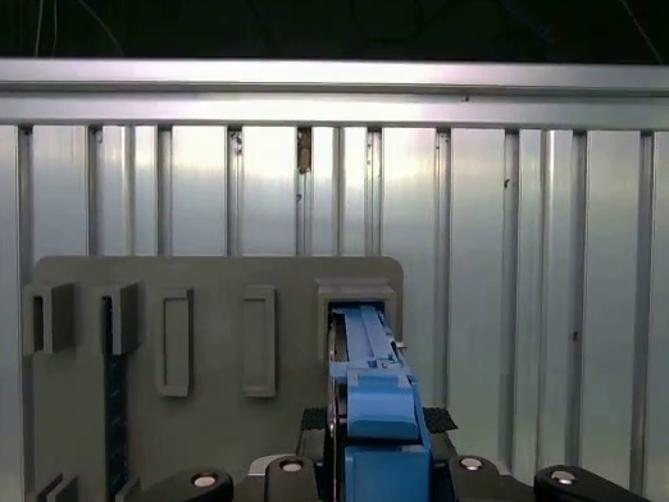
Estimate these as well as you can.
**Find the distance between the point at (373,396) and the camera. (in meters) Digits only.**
0.132

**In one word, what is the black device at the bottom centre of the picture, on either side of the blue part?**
Gripper

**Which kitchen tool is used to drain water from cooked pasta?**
A colander

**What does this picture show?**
A robot gripper holds a blue part at a slot on a grey board, which lies on a ridged silver metal surface.

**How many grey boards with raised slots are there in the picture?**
There is one.

